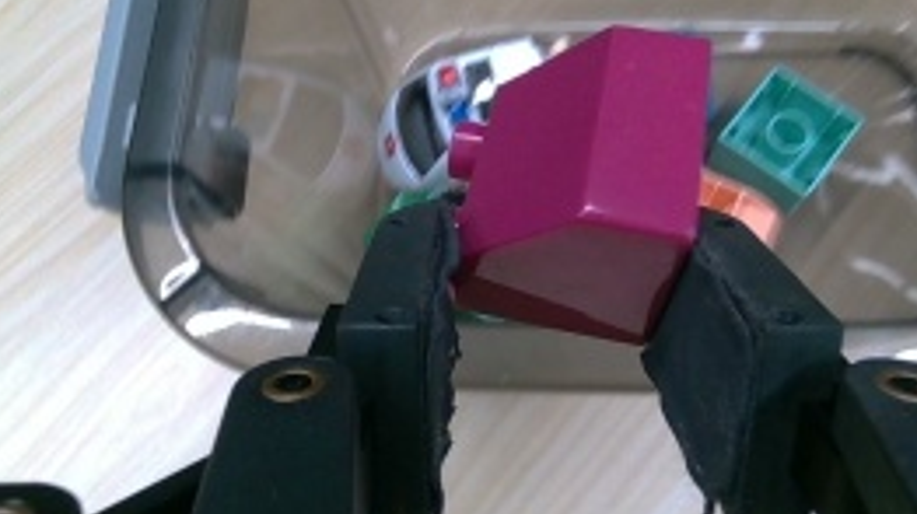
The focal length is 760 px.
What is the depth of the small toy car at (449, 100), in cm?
24.4
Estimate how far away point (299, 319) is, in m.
0.12
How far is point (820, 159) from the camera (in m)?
0.24
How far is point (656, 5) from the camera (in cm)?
28.4
